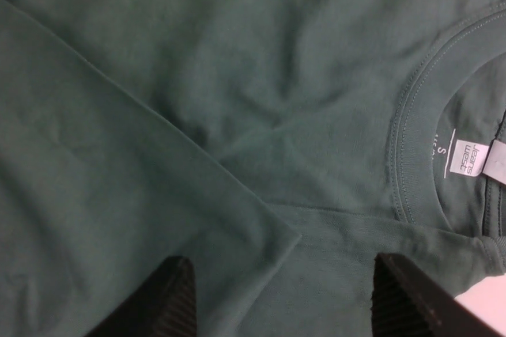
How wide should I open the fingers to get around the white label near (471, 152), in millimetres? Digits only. 20
